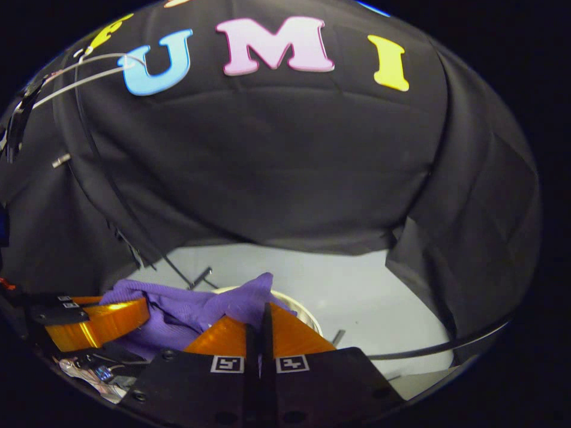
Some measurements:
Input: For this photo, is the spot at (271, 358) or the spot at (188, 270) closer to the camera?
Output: the spot at (271, 358)
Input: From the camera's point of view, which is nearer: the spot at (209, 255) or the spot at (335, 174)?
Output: the spot at (335, 174)
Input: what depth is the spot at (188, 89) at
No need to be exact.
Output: 17 inches
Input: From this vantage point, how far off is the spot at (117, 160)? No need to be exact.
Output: 23 inches
